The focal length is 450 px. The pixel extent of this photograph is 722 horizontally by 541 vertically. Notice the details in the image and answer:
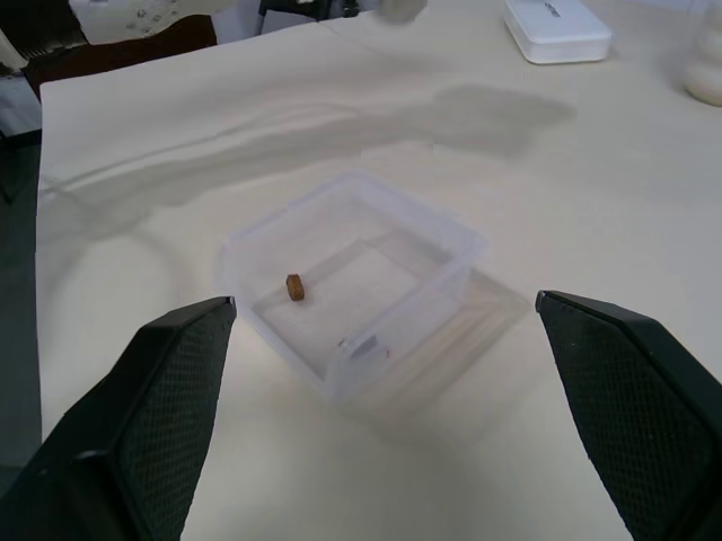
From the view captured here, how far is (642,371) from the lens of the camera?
67mm

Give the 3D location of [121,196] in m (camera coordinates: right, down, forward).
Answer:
(-0.187, -0.055, 0.364)

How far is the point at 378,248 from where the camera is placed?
291mm

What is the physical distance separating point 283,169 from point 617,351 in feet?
1.073

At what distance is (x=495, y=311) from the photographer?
0.246 metres

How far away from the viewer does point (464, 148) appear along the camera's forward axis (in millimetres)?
375

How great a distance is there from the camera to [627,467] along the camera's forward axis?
2.75 inches

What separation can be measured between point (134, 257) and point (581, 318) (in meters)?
0.294

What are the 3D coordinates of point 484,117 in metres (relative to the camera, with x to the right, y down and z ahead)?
(0.123, -0.135, 0.413)

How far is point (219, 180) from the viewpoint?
366 mm

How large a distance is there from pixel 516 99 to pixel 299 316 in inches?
12.69

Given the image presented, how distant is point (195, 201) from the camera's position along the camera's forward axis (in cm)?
34.9

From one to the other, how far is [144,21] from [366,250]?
194 millimetres

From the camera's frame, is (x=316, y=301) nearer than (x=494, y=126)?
Yes

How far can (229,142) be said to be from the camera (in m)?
0.412

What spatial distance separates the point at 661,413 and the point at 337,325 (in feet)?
0.632

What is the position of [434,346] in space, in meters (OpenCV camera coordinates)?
(0.043, 0.043, 0.233)

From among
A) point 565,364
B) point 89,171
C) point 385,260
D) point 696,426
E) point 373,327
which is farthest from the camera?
point 89,171

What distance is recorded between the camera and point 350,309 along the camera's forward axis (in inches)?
10.09

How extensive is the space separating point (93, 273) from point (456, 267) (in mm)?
237

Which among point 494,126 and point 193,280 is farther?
point 494,126

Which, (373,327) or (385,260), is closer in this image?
(373,327)

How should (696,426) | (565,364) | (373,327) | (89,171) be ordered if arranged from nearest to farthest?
(696,426)
(565,364)
(373,327)
(89,171)
